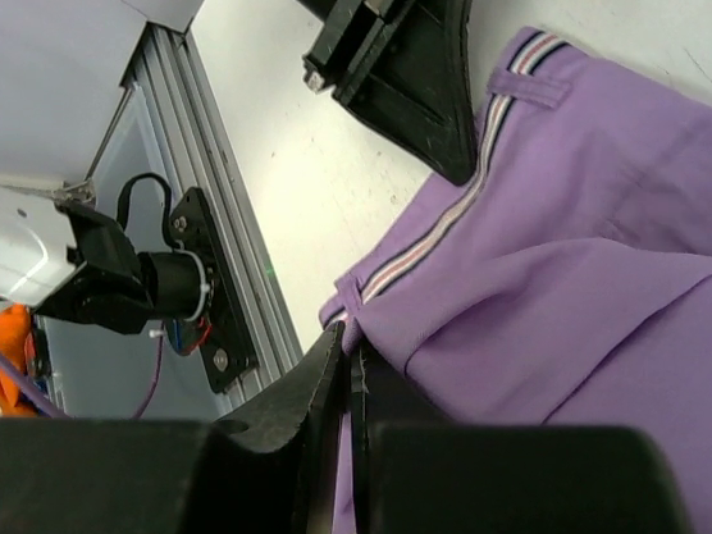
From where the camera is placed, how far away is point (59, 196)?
0.715 m

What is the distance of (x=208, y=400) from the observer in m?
0.485

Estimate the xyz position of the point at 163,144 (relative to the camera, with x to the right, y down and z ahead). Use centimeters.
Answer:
(-21.6, -13.8, 57.2)

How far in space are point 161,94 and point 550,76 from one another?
0.474m

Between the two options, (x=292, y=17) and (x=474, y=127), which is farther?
(x=292, y=17)

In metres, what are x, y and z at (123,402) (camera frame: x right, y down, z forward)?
(-0.290, 0.170, 0.626)

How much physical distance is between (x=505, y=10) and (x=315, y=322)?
239 millimetres

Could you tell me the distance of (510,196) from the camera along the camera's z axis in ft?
0.818

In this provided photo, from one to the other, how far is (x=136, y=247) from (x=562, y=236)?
529 mm

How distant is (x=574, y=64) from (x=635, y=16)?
0.034m

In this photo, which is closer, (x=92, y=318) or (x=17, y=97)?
(x=92, y=318)

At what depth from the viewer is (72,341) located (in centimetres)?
77.5

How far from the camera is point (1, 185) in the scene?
0.680 metres

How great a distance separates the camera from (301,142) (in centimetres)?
40.0

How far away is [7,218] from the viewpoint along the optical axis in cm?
32.9

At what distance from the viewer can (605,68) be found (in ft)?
0.732

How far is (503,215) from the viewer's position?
0.250 meters

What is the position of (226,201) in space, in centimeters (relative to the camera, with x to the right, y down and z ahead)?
(-12.2, -6.1, 47.8)

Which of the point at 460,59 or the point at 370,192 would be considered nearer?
the point at 460,59

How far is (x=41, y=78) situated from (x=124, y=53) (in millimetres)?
97

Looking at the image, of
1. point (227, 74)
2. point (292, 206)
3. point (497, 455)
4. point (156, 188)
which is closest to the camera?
point (497, 455)

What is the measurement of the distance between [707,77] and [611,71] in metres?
0.038

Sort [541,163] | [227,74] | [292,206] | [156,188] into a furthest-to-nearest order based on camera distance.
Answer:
1. [156,188]
2. [227,74]
3. [292,206]
4. [541,163]
